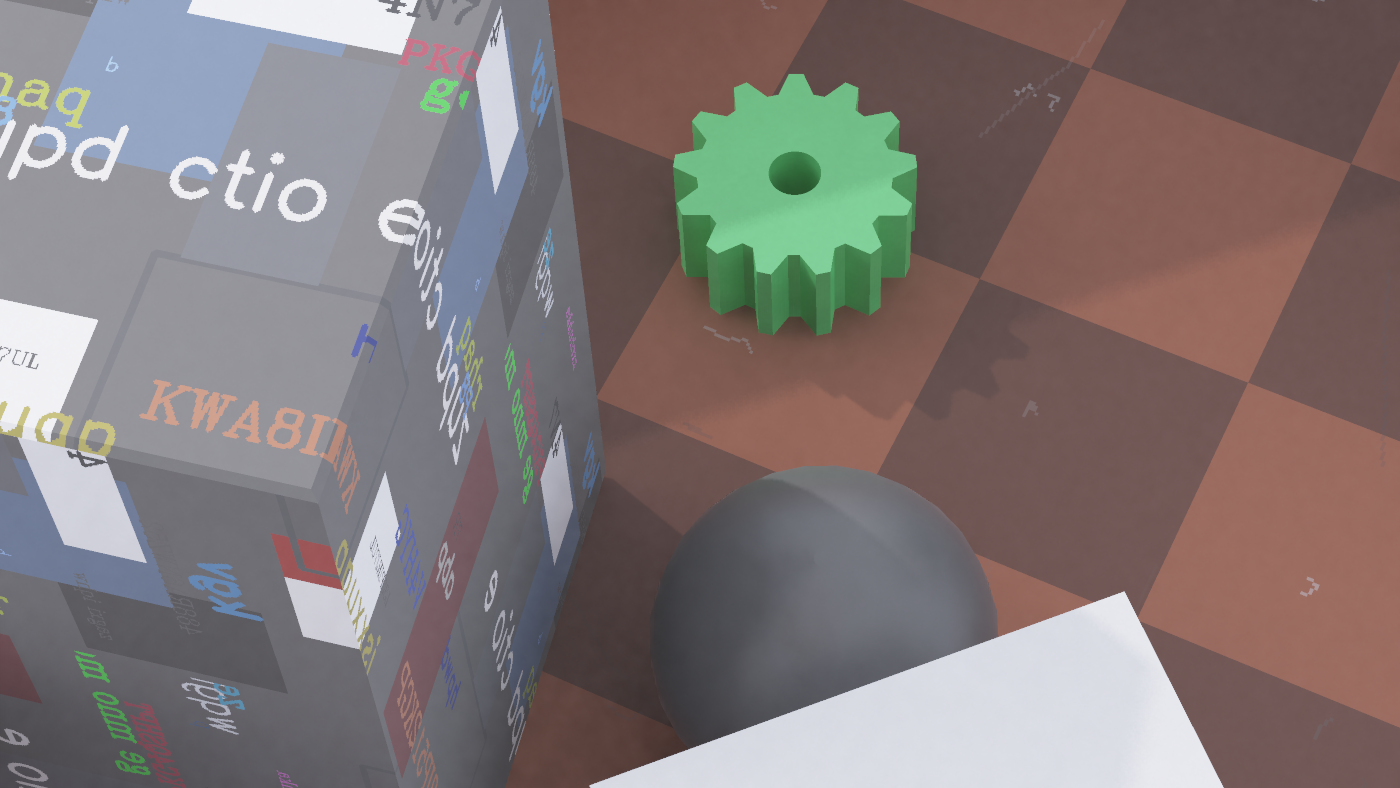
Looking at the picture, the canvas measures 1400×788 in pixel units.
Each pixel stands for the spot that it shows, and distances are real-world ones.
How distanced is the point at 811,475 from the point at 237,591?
3.41 inches

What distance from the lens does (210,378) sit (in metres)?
0.283

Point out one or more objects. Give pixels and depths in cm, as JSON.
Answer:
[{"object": "ball", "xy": [808, 598], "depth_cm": 35.1}]

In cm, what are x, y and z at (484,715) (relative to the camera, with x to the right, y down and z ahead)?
(-2.4, 3.6, 36.3)

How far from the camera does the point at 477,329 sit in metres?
0.322

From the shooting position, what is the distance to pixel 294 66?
0.985 ft

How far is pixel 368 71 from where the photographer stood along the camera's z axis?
0.983ft

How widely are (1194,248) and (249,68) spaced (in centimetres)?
15.9

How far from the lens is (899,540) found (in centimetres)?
35.6

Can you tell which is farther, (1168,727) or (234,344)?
(1168,727)

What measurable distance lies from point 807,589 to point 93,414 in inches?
3.82

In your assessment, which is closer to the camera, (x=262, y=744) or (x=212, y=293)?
(x=212, y=293)

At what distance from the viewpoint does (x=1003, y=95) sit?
1.419 feet

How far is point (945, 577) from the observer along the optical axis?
35.7 cm

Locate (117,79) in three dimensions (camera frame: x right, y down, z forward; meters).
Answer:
(-0.054, -0.029, 0.300)

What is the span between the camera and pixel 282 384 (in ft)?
0.928

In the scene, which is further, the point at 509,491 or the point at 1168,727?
the point at 509,491

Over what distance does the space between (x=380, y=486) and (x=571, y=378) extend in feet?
0.252
